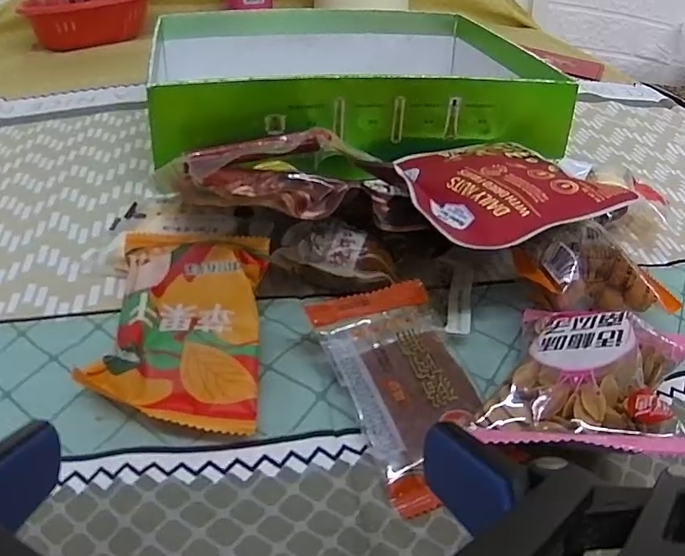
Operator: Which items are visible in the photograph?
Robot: The photograph shows a green box, assorted snack packets, a red basket, patterned cloth and parts of a gripper.
Operator: what is distance of the empty green box @ (362, 117) to the camera
Give it in meters.
Robot: About 0.360 metres
Operator: Ranking pixel (608, 325) and the red basket @ (87, 15) by distance from the camera, which comes out farther?
Robot: The red basket @ (87, 15)
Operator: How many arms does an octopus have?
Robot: Eight arms.
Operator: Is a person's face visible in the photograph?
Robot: No, none is visible.
Operator: Quick sanity check: the pink-edged seed bag @ (591, 384) more than 0.3 metres out from the camera?
Robot: No
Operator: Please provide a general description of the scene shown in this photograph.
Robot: Several packaged snacks are spread across a patterned cloth in front of an open green box. A red basket stands in the background near a pale wall. Dark gripper parts with blue sections are visible along the bottom edge.
